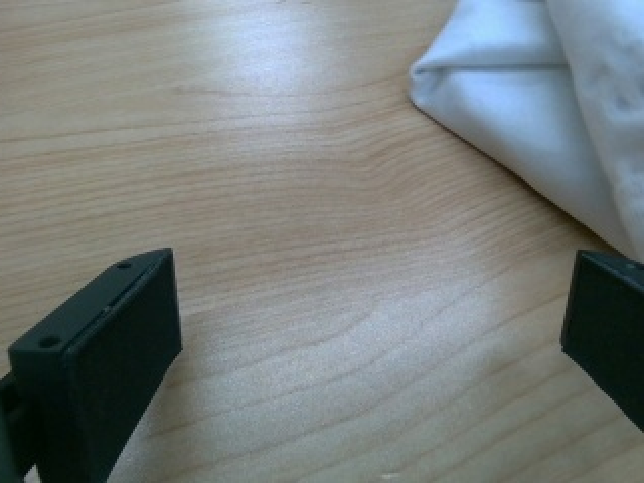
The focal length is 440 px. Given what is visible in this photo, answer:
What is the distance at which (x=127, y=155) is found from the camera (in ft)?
0.442

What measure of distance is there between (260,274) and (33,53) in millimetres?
123

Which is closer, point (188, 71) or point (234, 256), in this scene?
point (234, 256)

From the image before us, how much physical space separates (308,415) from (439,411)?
0.098ft

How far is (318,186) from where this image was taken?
13.2 centimetres

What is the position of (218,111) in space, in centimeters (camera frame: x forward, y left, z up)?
(14.7, 3.5, 4.3)

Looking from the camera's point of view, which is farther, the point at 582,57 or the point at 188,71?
the point at 188,71

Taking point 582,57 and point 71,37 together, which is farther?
point 71,37

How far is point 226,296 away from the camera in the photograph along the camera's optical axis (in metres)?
0.112

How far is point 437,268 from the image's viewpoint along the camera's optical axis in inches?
4.68

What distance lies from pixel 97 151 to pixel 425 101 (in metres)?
0.108

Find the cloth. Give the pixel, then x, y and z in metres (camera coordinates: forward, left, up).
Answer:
[632, 103], at (0.103, -0.075, 0.033)

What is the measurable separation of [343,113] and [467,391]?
0.096 meters

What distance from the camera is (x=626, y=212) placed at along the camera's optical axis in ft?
0.349

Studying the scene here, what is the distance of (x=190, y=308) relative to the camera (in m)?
0.110

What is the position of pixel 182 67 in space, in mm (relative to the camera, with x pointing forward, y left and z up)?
(158, 50, 63)

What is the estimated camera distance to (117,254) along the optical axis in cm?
11.7

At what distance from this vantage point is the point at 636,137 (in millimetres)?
109
